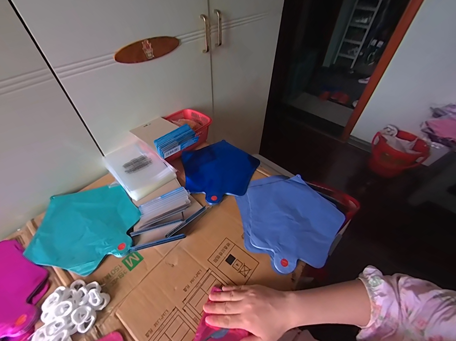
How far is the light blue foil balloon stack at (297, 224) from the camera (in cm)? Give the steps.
Opposite edges: (241, 218), (345, 218)
True size ≈ 26.1 cm
Apparent size = 345 − 241 = 104 px
Focal length ≈ 200 px
Depth = focal length × true size ÷ apparent size = 200 × 26.1 ÷ 104 = 50.2 cm
